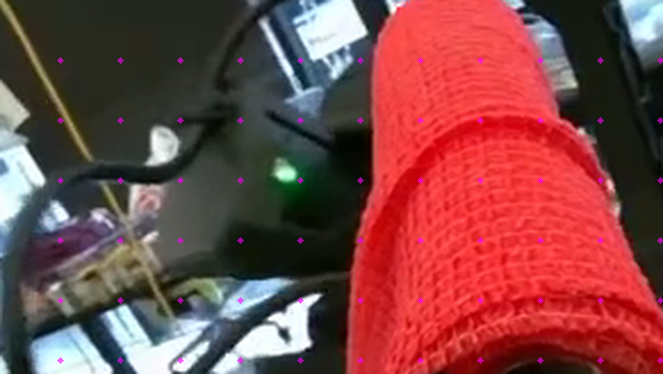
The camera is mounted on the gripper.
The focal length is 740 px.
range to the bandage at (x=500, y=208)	10.5 cm
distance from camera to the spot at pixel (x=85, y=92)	400.7 cm
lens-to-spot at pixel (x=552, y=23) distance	53.2 cm
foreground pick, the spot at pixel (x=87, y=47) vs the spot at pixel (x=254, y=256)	the spot at pixel (x=254, y=256)
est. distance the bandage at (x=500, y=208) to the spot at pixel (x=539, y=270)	1.5 cm
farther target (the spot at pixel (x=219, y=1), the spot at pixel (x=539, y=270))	the spot at pixel (x=219, y=1)
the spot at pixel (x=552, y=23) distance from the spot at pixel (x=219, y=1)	340.8 cm
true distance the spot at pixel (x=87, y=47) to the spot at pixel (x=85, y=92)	23.7 cm
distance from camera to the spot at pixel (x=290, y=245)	29.3 cm
